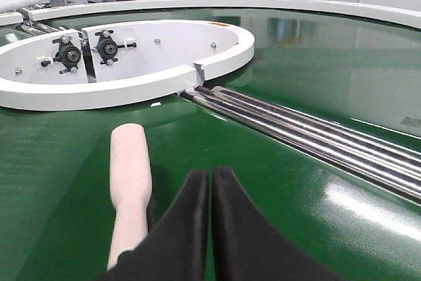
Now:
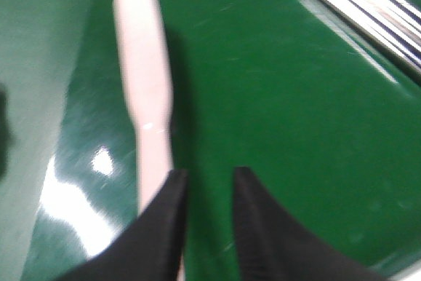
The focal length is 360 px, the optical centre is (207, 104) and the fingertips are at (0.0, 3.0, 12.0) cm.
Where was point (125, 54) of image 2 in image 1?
[111, 163]
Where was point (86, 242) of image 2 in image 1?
out of view
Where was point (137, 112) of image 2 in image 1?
[117, 195]
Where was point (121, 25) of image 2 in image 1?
[111, 147]
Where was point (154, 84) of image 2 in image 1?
[136, 175]
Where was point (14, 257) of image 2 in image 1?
out of view
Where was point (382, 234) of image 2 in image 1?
out of view
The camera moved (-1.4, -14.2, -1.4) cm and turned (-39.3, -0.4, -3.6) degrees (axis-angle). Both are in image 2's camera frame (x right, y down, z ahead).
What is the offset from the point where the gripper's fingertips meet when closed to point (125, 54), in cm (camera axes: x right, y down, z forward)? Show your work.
Match in image 1: (111, 163)
Lens distortion: small
Without the rotation = (111, 163) rotated by (39.3, 0.4, 3.6) degrees = (105, -111)
Shift in y = -111 - 54 = -165 px
Pixels from centre = -111 - 104 = -215 px
Depth = (focal length · move down - pixels from centre · move ahead) / shift = (360 · (-14.2) - (-215) · (-1.4)) / (-165) = (-5112 - 301) / (-165) = -5413 / (-165) = 32.8 cm
Right of the camera = (x - centre x) · depth / focal length = (125 - 207) · 32.8 / 360 = -7.5 cm
Down from the camera = (y - centre y) · depth / focal length = (54 - 104) · 32.8 / 360 = -4.6 cm
Offset = (right, down, depth) - fingertips = (-7.5, -4.6, 32.8) - (0.0, 3.0, 12.0) = (-7.5, -7.6, 20.8) cm
If I closed now, would that point be between the fingertips? no
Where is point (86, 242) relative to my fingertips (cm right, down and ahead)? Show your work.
Match in image 1: out of view, so can't triangulate
Estimated depth ≈ 30.5 cm
Right of the camera = (x - centre x) · depth / focal length = (86 - 207) · 30.5 / 360 = -10.3 cm
Down from the camera = (y - centre y) · depth / focal length = (242 - 104) · 30.5 / 360 = 11.7 cm
Offset = (right, down, depth) - fingertips = (-10.3, 11.7, 30.5) - (0.0, 3.0, 12.0) = (-10.3, 8.7, 18.5) cm
If I closed now, would that point be between the fingertips? no
